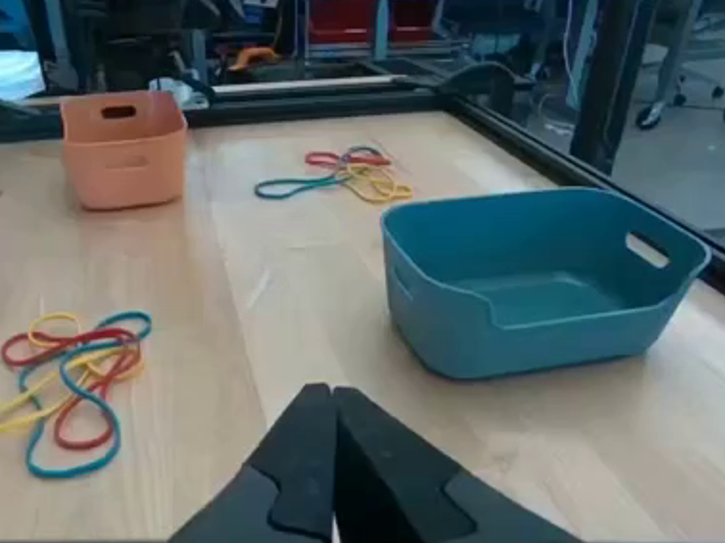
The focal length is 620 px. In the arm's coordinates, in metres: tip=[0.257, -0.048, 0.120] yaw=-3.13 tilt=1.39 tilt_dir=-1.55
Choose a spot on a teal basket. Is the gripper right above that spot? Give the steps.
Teal basket: at (524, 284)
Spot straight below the gripper: below the image
Gap right in the image ≈ 0.141 m
Gap up in the image ≈ 0.260 m
Image right, in the arm's axes = (cos(yaw), sin(yaw)) = (cos(-3.13), sin(-3.13)) = (-1.000, -0.012)
Image up, in the arm's axes = (-sin(yaw), cos(yaw)) = (0.012, -1.000)
Move = gap right × image right + gap up × image up = 0.141 × (-1.000, -0.012) + 0.260 × (0.012, -1.000) = (-0.138, -0.262) m
New position = tip + move = (0.257, -0.048) + (-0.138, -0.262) = (0.119, -0.310) m
Distance to move = √((-0.138)² + (-0.262)²) = 0.296 m
Lined up (within 0.02 m)? 0.296 ≥ 0.02, so no
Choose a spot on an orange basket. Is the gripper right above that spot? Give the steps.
Orange basket: at (123, 144)
Spot straight below the gripper: below the image
Gap right in the image ≈ -0.130 m
Gap up in the image ≈ 0.385 m
Image right, in the arm's axes = (cos(yaw), sin(yaw)) = (cos(-3.13), sin(-3.13)) = (-1.000, -0.012)
Image up, in the arm's axes = (-sin(yaw), cos(yaw)) = (0.012, -1.000)
Move = gap right × image right + gap up × image up = -0.130 × (-1.000, -0.012) + 0.385 × (0.012, -1.000) = (0.135, -0.383) m
New position = tip + move = (0.257, -0.048) + (0.135, -0.383) = (0.392, -0.431) m
Distance to move = √(0.135² + (-0.383)²) = 0.406 m
Lined up (within 0.02 m)? 0.406 ≥ 0.02, so no
